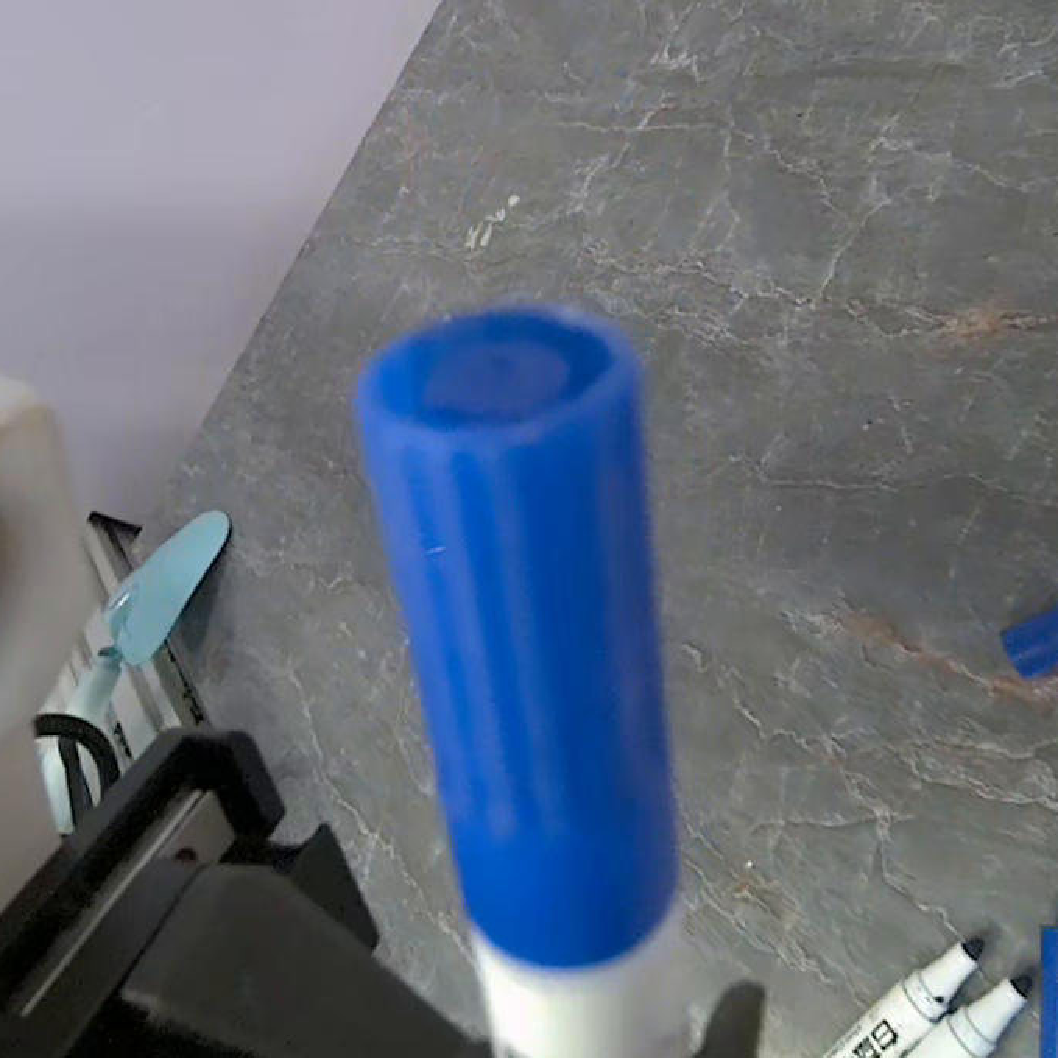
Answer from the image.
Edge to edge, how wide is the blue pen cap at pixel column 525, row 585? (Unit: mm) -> 13 mm
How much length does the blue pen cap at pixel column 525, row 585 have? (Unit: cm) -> 3.6 cm
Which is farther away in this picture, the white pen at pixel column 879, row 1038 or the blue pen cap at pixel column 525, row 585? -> the white pen
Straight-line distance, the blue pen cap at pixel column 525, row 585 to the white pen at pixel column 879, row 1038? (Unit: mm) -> 276 mm
